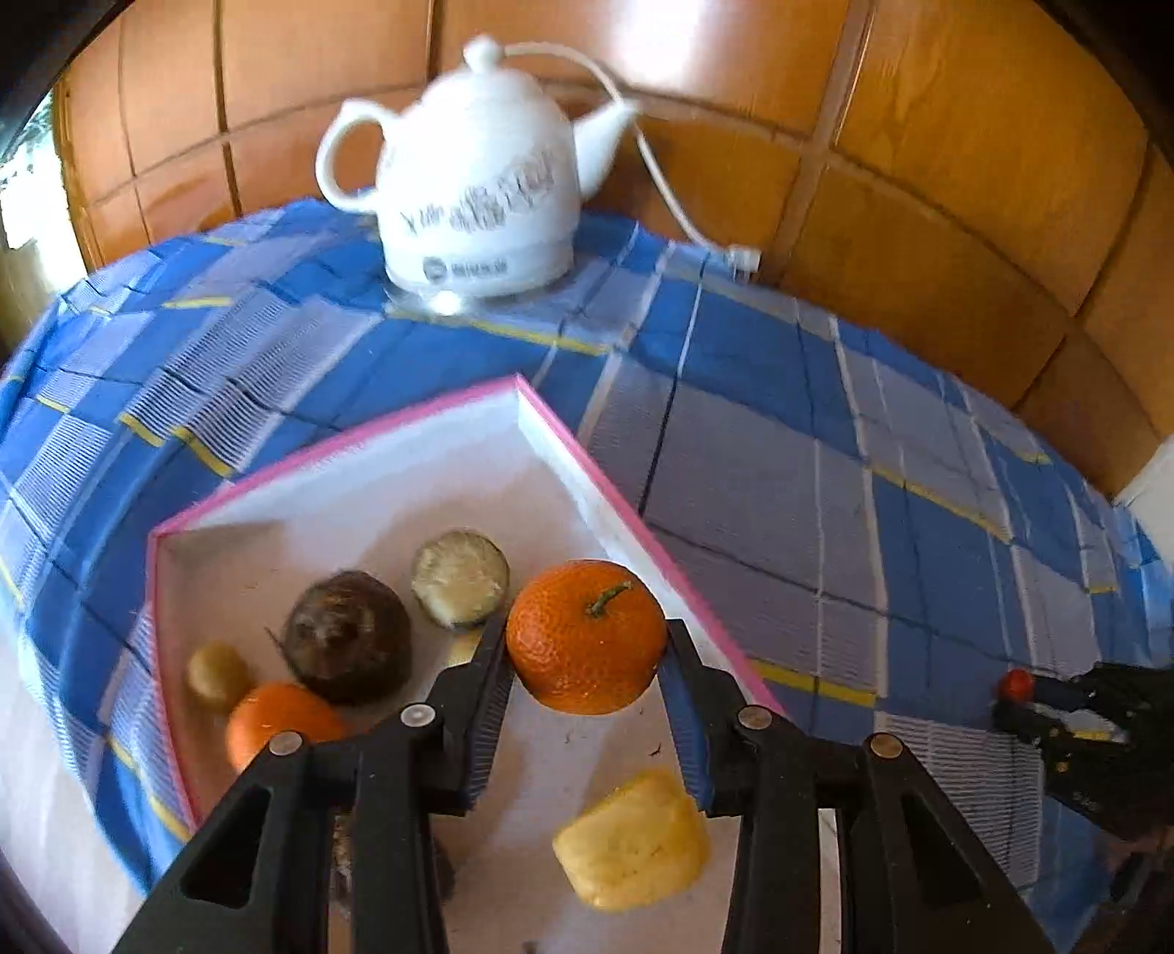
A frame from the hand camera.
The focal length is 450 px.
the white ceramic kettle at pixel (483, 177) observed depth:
21.0 cm
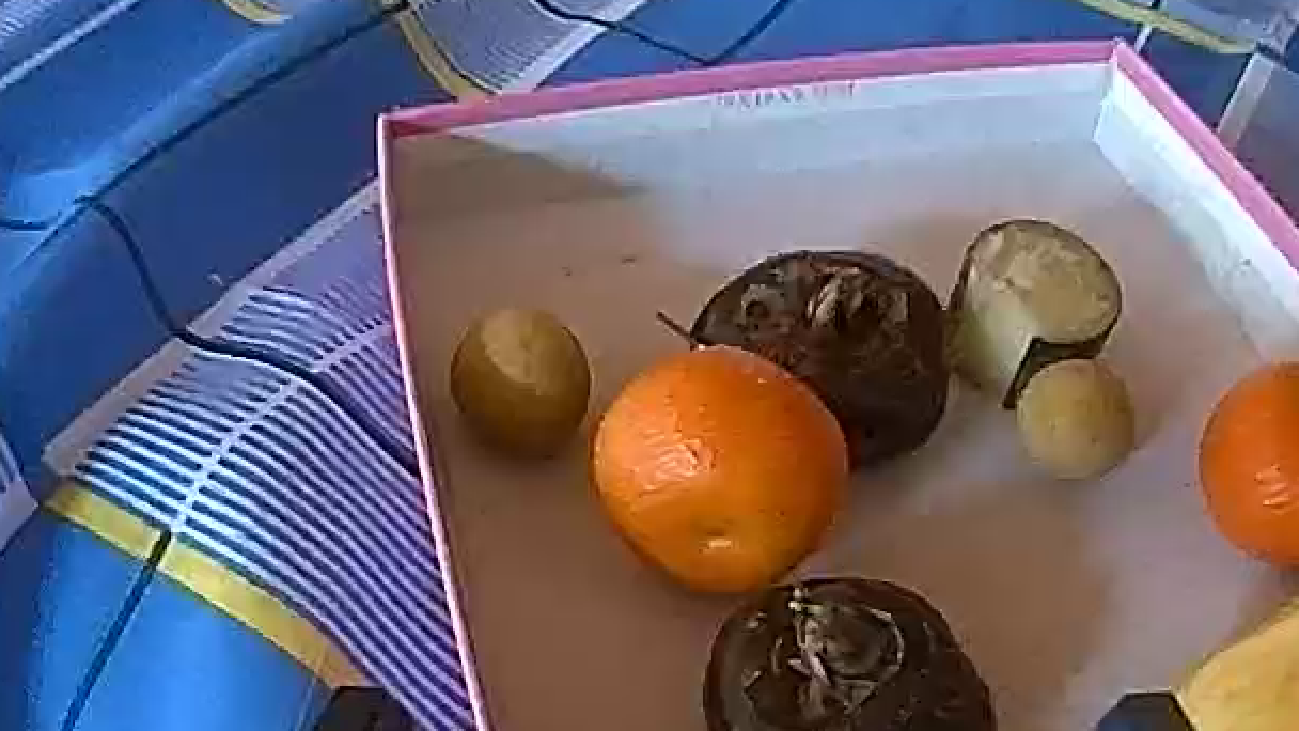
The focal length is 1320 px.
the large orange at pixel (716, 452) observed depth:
20.9 cm
